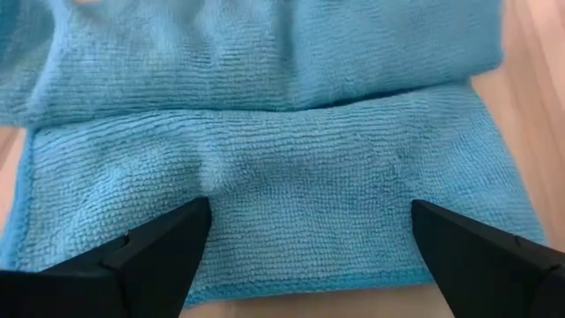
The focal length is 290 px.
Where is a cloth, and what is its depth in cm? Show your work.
Pixel: (293, 109)
Opposite edges: (24, 152), (508, 152)
Size in pixels = 508 - 24 = 484 px
True size ≈ 18.4 cm
Distance from the camera = focal length * true size / size in pixels = 290 * 18.4 / 484 = 11.0 cm
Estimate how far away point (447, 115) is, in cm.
11.7
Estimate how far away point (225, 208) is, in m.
0.103
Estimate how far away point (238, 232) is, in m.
0.101
